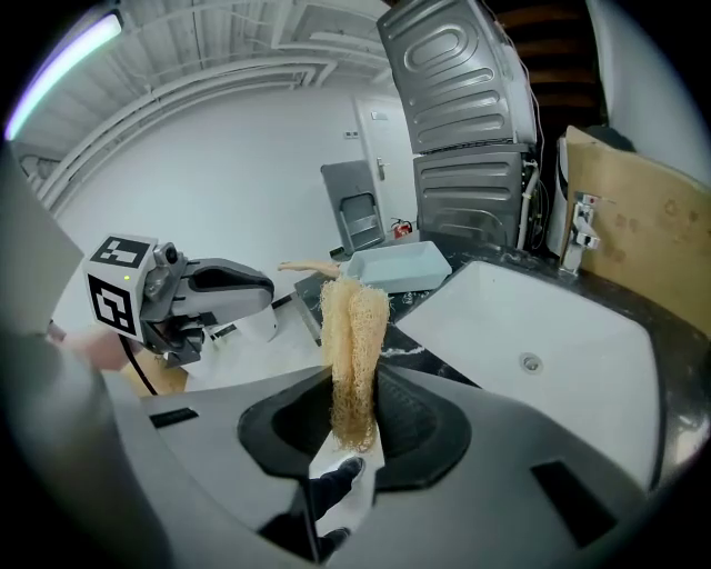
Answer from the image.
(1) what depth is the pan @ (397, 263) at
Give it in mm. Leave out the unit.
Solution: 400
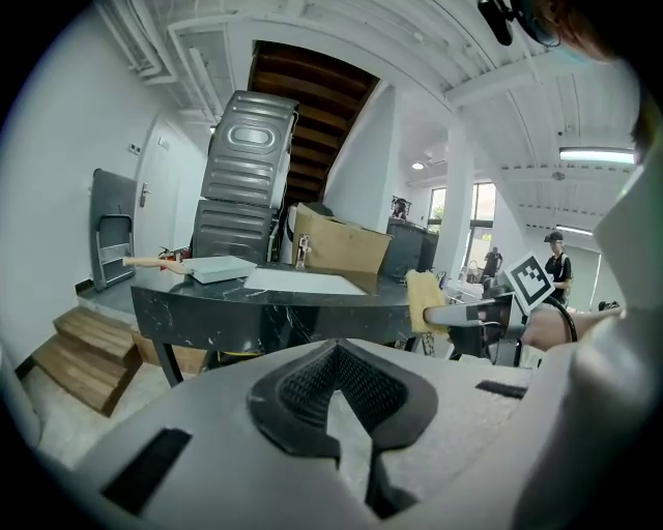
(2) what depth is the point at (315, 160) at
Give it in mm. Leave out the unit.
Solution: 2013
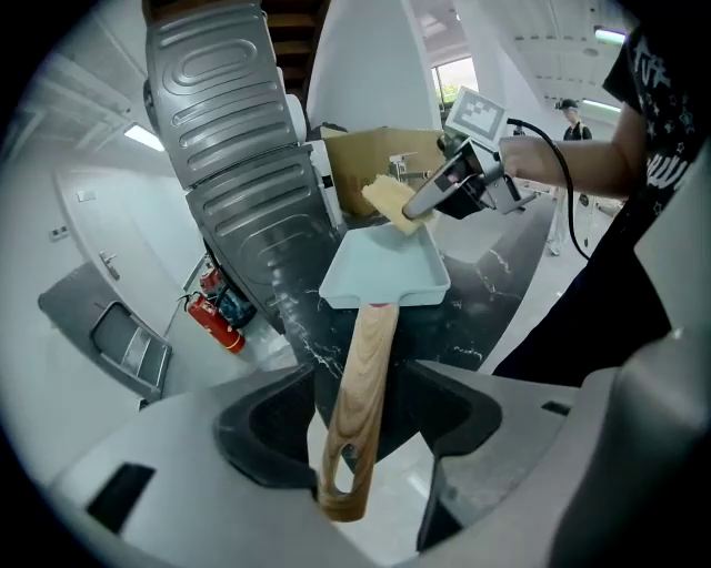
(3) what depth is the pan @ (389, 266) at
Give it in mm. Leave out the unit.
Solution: 285
